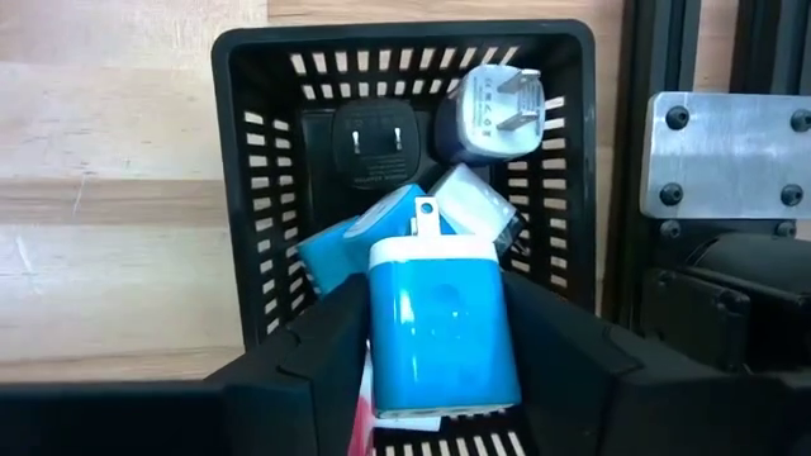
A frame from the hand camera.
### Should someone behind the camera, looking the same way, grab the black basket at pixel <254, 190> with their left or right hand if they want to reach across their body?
right

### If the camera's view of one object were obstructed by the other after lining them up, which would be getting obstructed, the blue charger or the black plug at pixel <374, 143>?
the black plug

